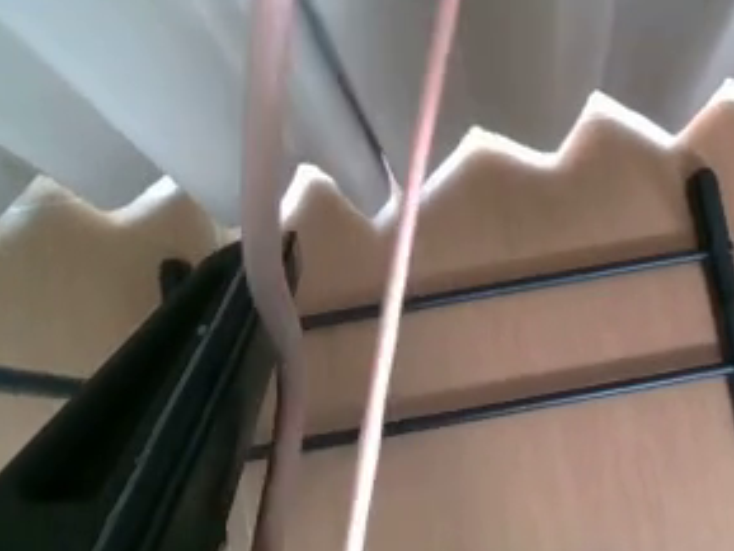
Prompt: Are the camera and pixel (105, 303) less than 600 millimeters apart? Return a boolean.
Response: False

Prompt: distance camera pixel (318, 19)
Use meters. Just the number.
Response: 0.714

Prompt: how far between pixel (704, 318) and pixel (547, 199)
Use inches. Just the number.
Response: 11.2

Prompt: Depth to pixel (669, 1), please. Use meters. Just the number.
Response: 0.838

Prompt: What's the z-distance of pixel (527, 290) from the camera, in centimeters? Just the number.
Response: 116.0

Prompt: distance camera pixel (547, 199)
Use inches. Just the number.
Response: 46.9

